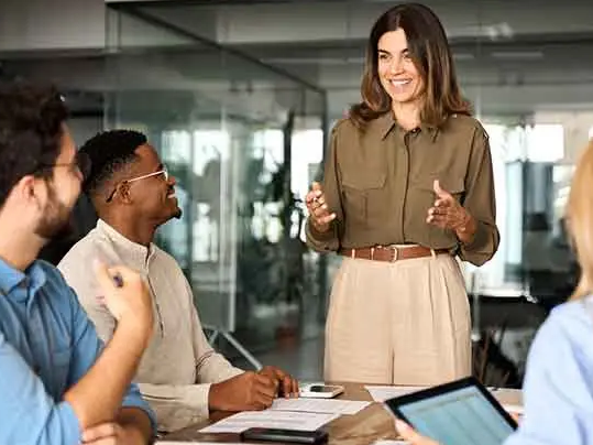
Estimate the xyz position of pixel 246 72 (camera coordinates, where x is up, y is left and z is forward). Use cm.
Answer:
(97, 32, 752)

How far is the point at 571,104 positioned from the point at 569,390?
5.49 m

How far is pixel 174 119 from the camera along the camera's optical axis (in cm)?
742

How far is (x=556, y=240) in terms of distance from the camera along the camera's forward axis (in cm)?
687

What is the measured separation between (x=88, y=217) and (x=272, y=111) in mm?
1390

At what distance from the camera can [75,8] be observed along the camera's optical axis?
26.5 feet

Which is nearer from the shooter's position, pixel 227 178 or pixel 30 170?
pixel 30 170

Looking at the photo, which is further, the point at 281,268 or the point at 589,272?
the point at 281,268

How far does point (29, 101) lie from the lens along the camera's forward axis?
1.97 meters

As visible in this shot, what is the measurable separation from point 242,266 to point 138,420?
547 cm

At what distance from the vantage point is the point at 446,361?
3.31 m

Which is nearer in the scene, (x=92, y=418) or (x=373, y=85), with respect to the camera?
(x=92, y=418)

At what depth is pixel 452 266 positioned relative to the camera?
337 cm

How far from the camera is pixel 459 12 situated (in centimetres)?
669

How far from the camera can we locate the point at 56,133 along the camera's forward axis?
200 centimetres

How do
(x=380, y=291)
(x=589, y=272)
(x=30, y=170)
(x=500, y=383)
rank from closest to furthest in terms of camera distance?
(x=589, y=272) → (x=30, y=170) → (x=380, y=291) → (x=500, y=383)

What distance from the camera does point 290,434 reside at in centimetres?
220

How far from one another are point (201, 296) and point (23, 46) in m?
2.37

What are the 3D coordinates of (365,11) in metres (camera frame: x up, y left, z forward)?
(1.25, -0.41, 6.93)

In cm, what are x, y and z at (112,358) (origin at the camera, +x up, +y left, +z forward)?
(-23, 31, 194)

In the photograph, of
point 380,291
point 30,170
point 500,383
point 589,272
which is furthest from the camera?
point 500,383

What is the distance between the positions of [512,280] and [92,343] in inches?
199

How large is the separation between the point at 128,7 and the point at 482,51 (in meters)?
2.12
